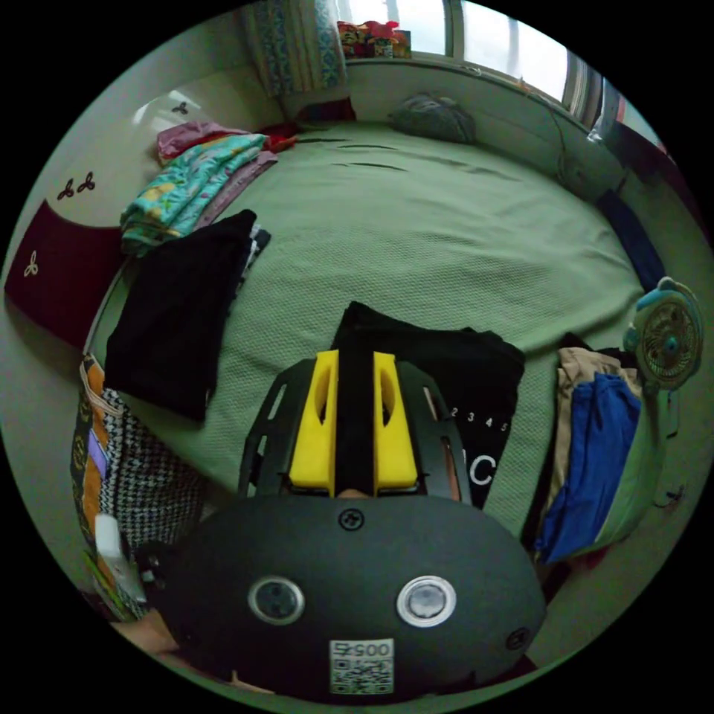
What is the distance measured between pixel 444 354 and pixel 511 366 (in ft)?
0.406

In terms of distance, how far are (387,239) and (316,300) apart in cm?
21.6

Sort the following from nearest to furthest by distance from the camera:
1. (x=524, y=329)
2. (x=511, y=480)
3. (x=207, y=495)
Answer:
(x=511, y=480)
(x=524, y=329)
(x=207, y=495)

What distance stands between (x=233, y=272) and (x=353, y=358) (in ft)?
0.964

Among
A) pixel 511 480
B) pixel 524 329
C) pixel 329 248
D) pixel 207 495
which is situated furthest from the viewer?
pixel 207 495

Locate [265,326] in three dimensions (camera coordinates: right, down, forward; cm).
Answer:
(-18.1, -6.9, 37.3)

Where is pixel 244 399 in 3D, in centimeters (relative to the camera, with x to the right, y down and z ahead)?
(-21.4, 6.8, 35.0)

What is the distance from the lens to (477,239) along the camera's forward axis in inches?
16.29

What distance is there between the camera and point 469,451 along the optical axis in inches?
11.19

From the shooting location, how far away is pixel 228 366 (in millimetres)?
364

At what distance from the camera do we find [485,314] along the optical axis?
0.360m

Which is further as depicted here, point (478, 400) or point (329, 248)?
point (329, 248)

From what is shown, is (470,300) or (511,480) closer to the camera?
(511,480)

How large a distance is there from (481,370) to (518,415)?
0.111 m

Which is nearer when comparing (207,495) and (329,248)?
(329,248)

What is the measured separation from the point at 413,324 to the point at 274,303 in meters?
0.270

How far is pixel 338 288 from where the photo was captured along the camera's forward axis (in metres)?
0.388

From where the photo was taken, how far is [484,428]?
0.957 ft

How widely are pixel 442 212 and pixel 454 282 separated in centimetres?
25.2

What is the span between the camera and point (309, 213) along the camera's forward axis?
474mm

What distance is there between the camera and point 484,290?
14.78 inches

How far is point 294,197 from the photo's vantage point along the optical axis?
0.513 metres

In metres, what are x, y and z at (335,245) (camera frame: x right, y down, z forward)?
(-0.053, -0.261, 0.422)
